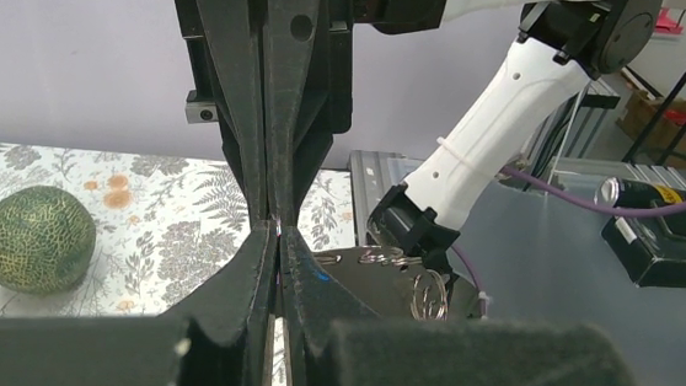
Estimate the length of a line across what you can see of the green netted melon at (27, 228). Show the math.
True span ≈ 11.1 cm
Opposite edges: (24, 189), (33, 292)
Apparent span = √((33 − 24)² + (292 − 189)²) = 103 px
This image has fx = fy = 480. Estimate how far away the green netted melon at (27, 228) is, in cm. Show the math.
Depth = focal length × true span ÷ apparent span = 480 × 11.1 ÷ 103 = 51.7 cm
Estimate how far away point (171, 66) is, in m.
0.737
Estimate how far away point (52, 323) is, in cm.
3.3
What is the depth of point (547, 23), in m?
0.424
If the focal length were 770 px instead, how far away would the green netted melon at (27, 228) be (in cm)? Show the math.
Depth = focal length × true span ÷ apparent span = 770 × 11.1 ÷ 103 = 83.0 cm
